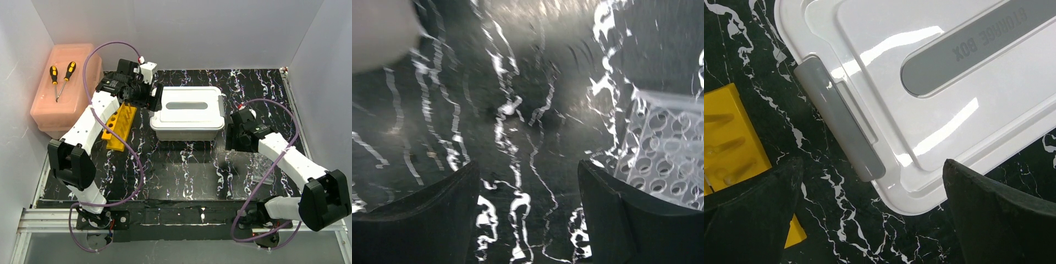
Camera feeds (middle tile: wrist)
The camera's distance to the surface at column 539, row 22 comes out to 19 cm.
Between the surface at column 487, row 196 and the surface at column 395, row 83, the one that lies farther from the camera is the surface at column 487, row 196.
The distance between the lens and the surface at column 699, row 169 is 22 cm.
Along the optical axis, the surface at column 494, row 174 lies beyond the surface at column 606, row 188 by 15 cm.
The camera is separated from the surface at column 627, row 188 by 9 cm.
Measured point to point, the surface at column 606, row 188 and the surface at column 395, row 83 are 20 cm apart.
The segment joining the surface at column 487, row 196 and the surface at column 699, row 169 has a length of 21 cm.
